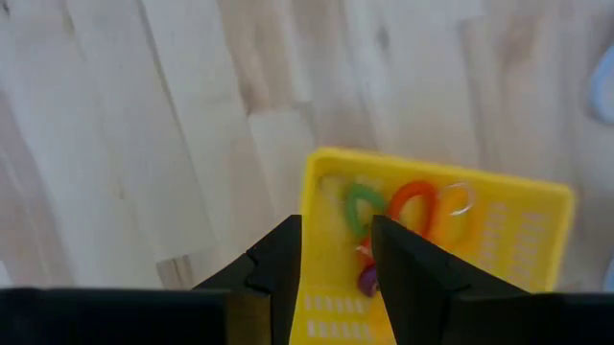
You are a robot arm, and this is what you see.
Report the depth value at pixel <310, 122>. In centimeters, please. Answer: I'd estimate 21.1 cm.
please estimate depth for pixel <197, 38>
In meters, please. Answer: About 0.198 m from the camera.
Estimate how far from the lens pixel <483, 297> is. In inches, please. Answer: 2.1 in or so.
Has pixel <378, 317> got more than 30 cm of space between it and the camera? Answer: no
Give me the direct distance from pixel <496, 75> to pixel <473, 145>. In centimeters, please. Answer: It's about 5.2 cm.
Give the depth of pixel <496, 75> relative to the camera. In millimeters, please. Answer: Close to 220 mm.
